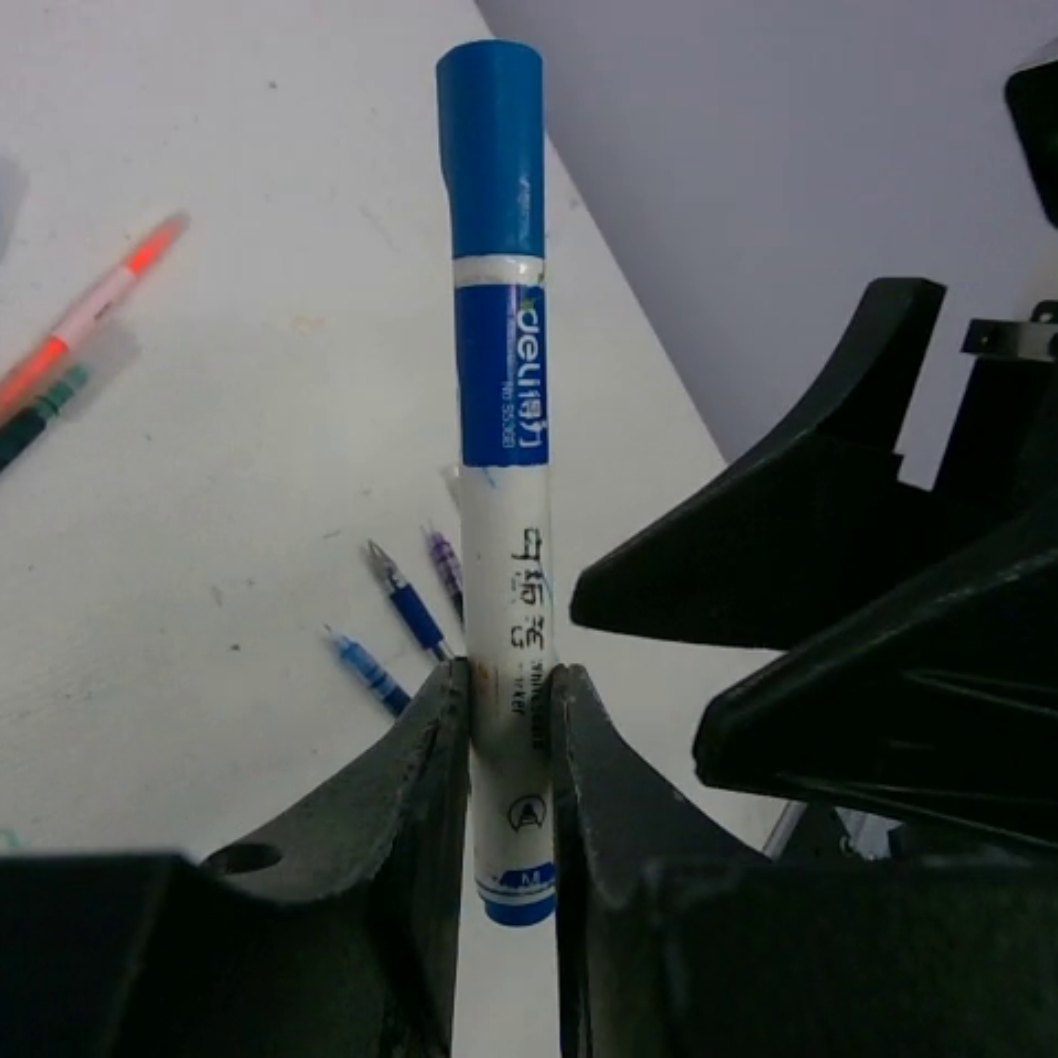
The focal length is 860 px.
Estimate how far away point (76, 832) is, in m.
0.253
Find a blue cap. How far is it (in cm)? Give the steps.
Position in the image: (488, 78)
Edges: (441, 151), (543, 147)
Span in pixels = √((543 - 441)² + (151 - 147)²) = 102 px
Physical span ≈ 1.5 cm
Distance = focal length × physical span / span in pixels = 860 × 1.5 / 102 = 12.6 cm
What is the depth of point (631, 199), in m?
0.724
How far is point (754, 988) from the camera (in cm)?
3.0
